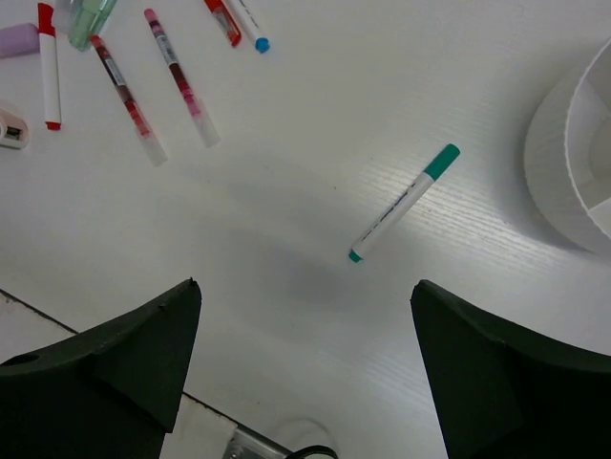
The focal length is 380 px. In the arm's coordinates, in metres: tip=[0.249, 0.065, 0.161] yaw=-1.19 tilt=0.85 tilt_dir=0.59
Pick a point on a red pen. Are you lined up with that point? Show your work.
Red pen: at (220, 13)
Where the gripper would land if lowered vertically: (354, 254)
Offset right in the picture ≈ -0.119 m
Offset up in the picture ≈ 0.212 m
Picture right, in the arm's axes = (cos(yaw), sin(yaw)) = (cos(-1.19), sin(-1.19)) = (0.372, -0.928)
Picture up, in the arm's axes = (-sin(yaw), cos(yaw)) = (0.928, 0.372)
Move = offset right × picture right + offset up × picture up = -0.119 × (0.372, -0.928) + 0.212 × (0.928, 0.372) = (0.152, 0.189) m
Target = tip + move = (0.249, 0.065) + (0.152, 0.189) = (0.401, 0.254) m
Length of the move = √(0.152² + 0.189²) = 0.243 m
Lined up (within 0.02 m)? 0.243 ≥ 0.02, so no
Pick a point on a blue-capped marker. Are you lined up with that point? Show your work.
Blue-capped marker: at (437, 166)
Where the gripper would land if lowered vertically: (354, 254)
Offset right in the picture ≈ 0.067 m
Offset up in the picture ≈ 0.070 m
Picture right, in the arm's axes = (cos(yaw), sin(yaw)) = (cos(-1.19), sin(-1.19)) = (0.372, -0.928)
Picture up, in the arm's axes = (-sin(yaw), cos(yaw)) = (0.928, 0.372)
Move = offset right × picture right + offset up × picture up = 0.067 × (0.372, -0.928) + 0.070 × (0.928, 0.372) = (0.090, -0.036) m
Target = tip + move = (0.249, 0.065) + (0.090, -0.036) = (0.339, 0.029) m
Length of the move = √(0.090² + (-0.036)²) = 0.097 m
Lined up (within 0.02 m)? 0.097 ≥ 0.02, so no
